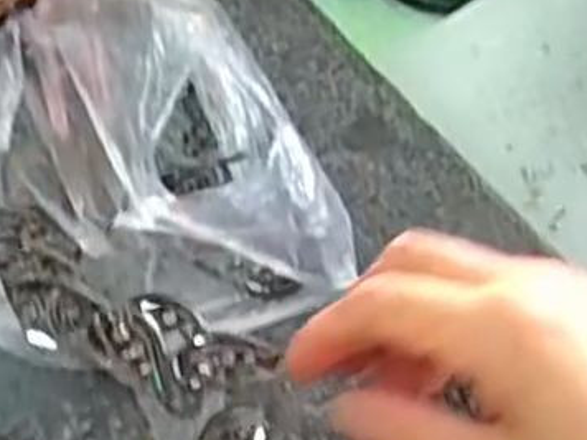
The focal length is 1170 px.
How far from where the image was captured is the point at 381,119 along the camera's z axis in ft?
1.442

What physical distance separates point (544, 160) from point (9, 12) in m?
0.211

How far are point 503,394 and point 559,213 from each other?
13.9 cm

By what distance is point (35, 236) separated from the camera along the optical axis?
40.8 cm

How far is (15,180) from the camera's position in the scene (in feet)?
1.373

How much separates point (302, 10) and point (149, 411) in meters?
0.173

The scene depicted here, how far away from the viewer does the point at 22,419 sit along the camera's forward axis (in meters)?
0.379

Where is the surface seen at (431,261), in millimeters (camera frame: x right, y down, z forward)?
(39, 12, 332)

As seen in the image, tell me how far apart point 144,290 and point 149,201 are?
0.113 ft

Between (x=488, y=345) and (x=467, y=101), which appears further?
(x=467, y=101)

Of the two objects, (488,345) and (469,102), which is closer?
(488,345)

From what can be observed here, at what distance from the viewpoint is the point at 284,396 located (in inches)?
15.20

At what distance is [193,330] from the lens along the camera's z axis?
1.292 feet

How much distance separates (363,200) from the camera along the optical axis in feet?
1.395

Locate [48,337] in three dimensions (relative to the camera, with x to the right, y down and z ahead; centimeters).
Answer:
(-8.1, 3.9, 39.0)

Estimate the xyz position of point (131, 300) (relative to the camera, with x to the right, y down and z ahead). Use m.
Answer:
(-0.055, 0.027, 0.395)

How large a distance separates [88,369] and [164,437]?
3.4 centimetres

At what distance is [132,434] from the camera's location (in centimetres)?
37.9

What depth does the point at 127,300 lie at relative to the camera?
1.296 ft

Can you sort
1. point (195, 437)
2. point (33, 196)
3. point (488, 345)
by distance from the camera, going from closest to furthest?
point (488, 345) < point (195, 437) < point (33, 196)

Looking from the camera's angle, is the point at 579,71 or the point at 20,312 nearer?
the point at 20,312

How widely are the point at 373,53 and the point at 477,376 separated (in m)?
0.190

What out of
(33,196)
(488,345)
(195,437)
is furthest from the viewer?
(33,196)
